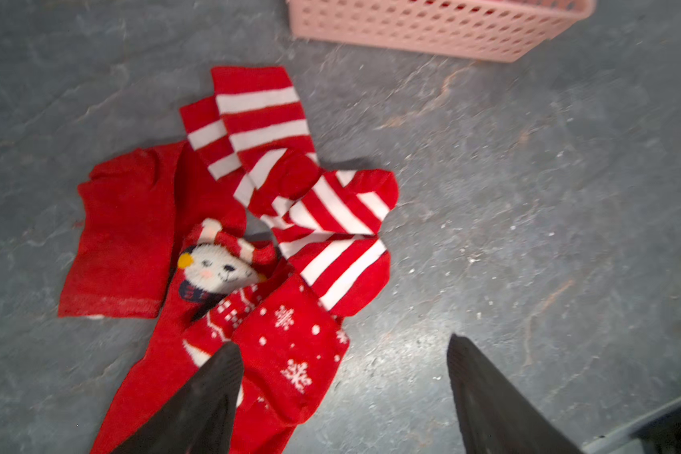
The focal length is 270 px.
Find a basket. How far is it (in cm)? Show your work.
Pixel: (354, 9)
Edge pixels: (290, 18), (584, 18)
Apparent size = 584 − 290 = 294 px
Actual size ≈ 27.4 cm
Distance from the camera = focal length × actual size / apparent size = 270 × 27.4 / 294 = 25.2 cm
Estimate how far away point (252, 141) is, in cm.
24.0
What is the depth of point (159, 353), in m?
0.207
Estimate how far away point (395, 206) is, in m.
0.284
